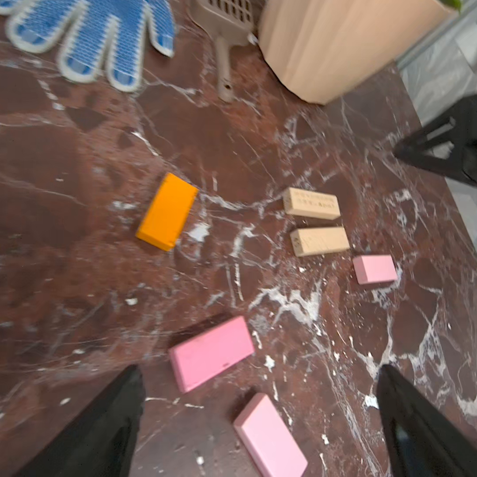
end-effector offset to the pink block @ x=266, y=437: Right by 0.6 cm, down by 15.4 cm, forward by 6.6 cm.
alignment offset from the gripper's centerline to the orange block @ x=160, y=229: Left by 7.7 cm, down by 3.1 cm.
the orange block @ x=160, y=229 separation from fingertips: 16.8 cm.
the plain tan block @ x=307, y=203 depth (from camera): 34.1 cm.
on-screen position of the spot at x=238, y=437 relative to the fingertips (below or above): Below.
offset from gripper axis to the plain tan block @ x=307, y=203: Right by 5.8 cm, down by 5.9 cm.
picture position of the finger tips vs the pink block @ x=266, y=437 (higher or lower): Higher.
